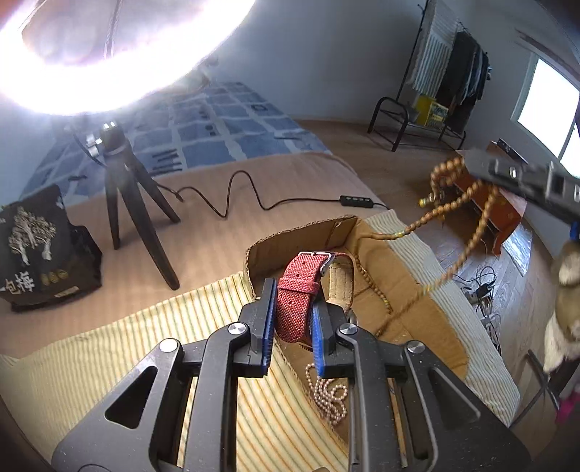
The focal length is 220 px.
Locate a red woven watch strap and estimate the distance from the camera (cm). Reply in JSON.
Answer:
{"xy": [298, 287], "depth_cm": 10.0}

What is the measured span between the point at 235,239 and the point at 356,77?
185.0 centimetres

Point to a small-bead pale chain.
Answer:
(328, 394)

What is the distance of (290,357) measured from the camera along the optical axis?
20.7 centimetres

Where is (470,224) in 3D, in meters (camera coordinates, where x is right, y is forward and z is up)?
(1.152, 1.089, 0.029)

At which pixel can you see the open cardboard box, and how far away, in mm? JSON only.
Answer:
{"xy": [410, 291], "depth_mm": 240}

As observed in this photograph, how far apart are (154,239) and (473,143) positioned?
316.9 centimetres

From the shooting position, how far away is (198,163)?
1.469 feet

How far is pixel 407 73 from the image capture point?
1215 millimetres

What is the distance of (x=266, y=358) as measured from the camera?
6.9cm

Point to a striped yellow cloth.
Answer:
[152, 349]

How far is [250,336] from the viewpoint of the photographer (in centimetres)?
7.6

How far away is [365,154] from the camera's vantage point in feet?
4.539

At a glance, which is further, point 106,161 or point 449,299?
point 449,299

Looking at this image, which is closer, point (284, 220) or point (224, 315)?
point (224, 315)

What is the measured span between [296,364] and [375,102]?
2190 mm

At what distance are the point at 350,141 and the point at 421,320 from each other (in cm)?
151.1

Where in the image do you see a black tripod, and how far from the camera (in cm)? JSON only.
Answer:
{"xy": [134, 203], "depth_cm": 18.7}

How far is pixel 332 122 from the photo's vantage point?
1.719 metres

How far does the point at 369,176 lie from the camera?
1189 mm

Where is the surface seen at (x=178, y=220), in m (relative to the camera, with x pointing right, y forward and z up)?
(-0.175, 0.320, 0.014)

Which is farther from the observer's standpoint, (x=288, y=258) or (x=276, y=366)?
(x=288, y=258)

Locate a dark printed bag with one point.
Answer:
(40, 247)
